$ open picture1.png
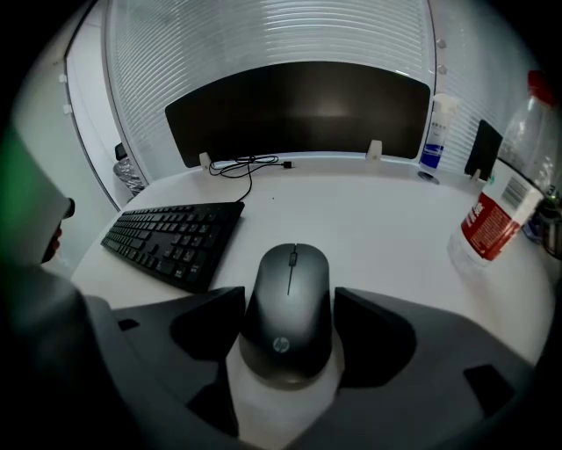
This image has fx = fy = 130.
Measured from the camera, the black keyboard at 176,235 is 15 centimeters away.
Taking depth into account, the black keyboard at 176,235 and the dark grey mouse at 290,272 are 16 centimeters apart.
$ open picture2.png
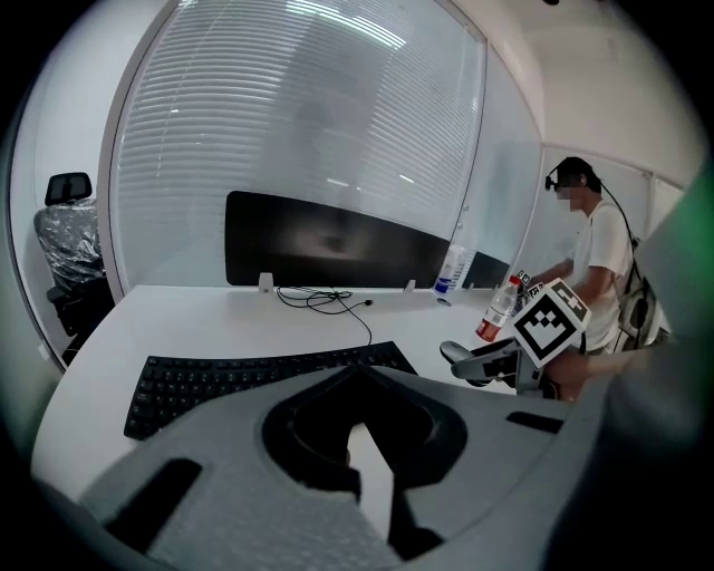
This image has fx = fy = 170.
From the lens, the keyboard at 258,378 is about 20 centimeters away.
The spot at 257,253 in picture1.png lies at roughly 14 centimeters from the camera.
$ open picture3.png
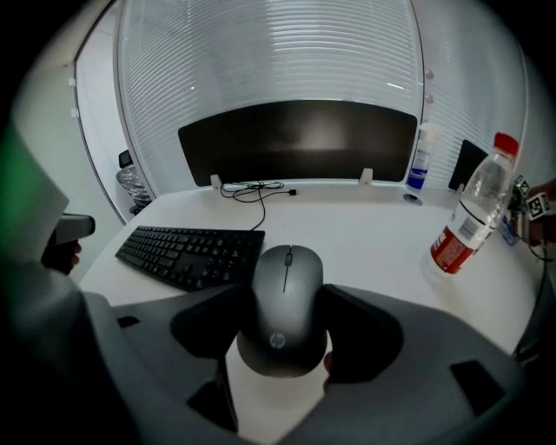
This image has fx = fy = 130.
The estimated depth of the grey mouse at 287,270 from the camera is 10 centimeters.
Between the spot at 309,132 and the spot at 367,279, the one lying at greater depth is the spot at 309,132.
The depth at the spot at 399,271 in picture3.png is 16 centimeters.
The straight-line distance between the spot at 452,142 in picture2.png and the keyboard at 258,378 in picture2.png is 94 centimeters.
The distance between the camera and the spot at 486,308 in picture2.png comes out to 76 centimeters.
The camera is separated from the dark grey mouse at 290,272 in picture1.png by 10 centimeters.
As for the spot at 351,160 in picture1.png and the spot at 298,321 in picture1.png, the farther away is the spot at 351,160 in picture1.png.
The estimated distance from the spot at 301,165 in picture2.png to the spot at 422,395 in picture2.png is 50 centimeters.
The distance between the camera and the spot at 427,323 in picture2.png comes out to 49 centimeters.
